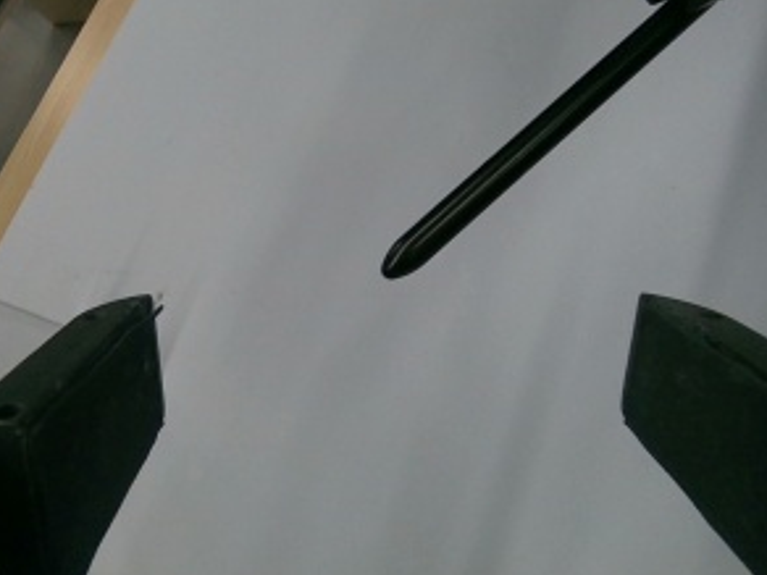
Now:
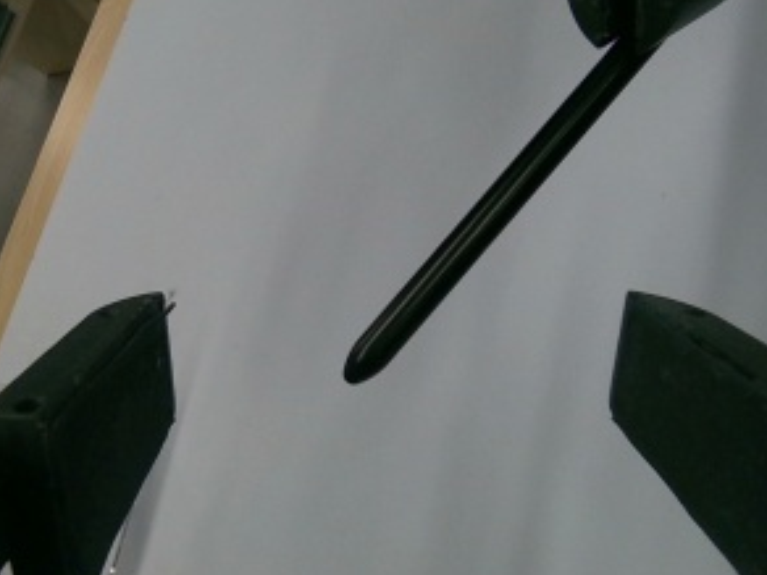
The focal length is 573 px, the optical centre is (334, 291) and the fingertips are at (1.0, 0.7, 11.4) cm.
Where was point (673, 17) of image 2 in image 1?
out of view
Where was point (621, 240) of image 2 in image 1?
[621, 237]
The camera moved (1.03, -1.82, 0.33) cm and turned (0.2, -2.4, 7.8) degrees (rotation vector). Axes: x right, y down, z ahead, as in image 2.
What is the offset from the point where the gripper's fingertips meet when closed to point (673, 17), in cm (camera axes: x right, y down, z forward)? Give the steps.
Same point in image 1: out of view, so can't triangulate
Estimated depth ≈ 10.4 cm
Right of the camera = (x - centre x) * depth / focal length = (673 - 334) * 10.4 / 573 = 6.2 cm
Down from the camera = (y - centre y) * depth / focal length = (17 - 291) * 10.4 / 573 = -5.0 cm
Offset = (right, down, depth) - fingertips = (6.2, -5.0, 10.4) - (1.0, 0.7, 11.4) = (5.2, -5.7, -1.0) cm
Between the fingers? no
